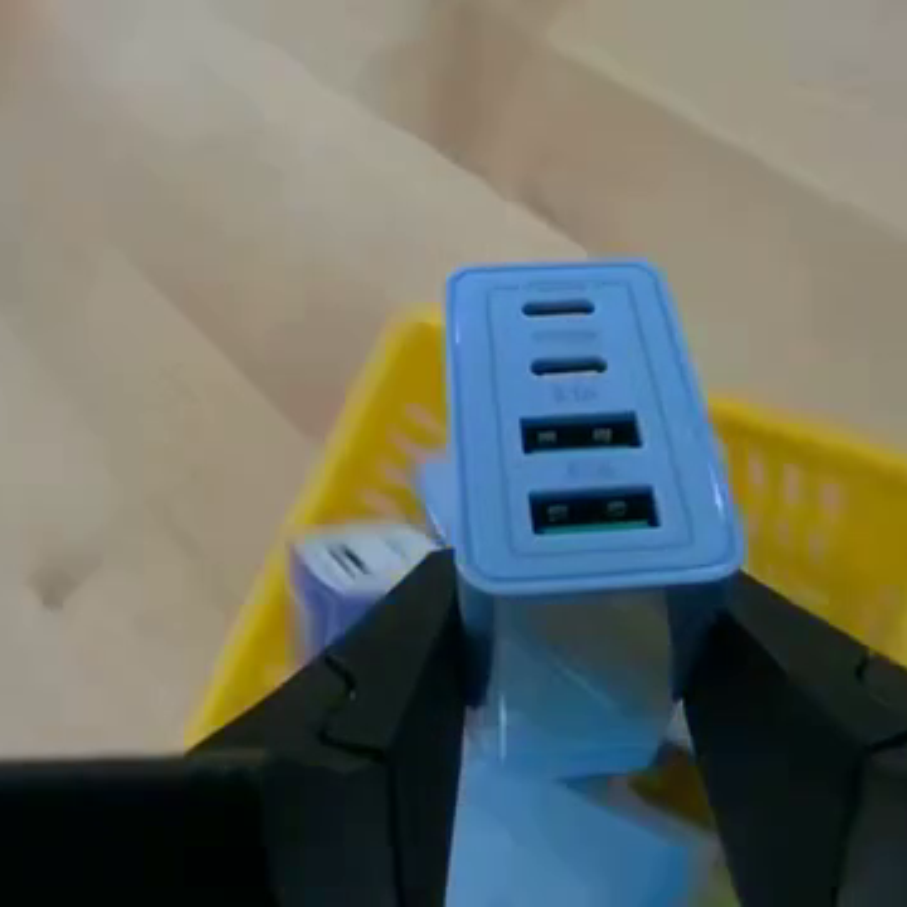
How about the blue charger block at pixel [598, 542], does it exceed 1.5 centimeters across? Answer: Yes.
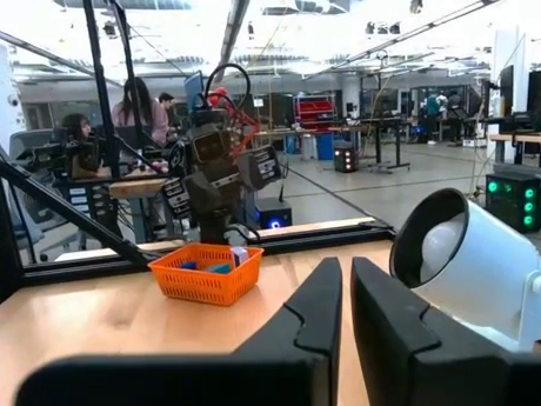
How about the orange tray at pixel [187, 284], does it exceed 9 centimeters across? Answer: Yes.
